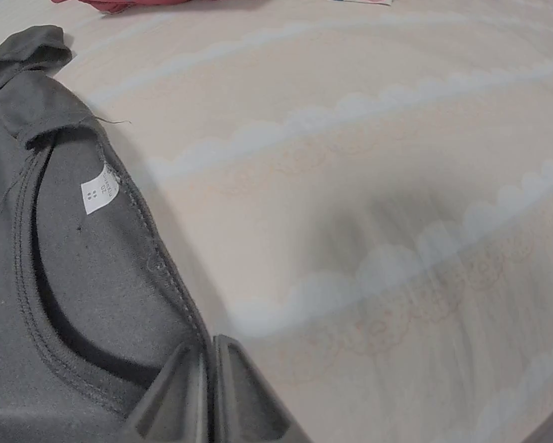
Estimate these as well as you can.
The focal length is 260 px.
estimated depth of pixel x=183, y=41: 14.4 cm
pixel x=322, y=152 distance from lens: 11.3 cm
pixel x=51, y=90 distance from lens: 10.7 cm
pixel x=370, y=319 camera depth: 8.8 cm
pixel x=130, y=90 depth estimate: 12.5 cm
distance pixel x=268, y=83 to pixel x=51, y=90: 13.4 cm
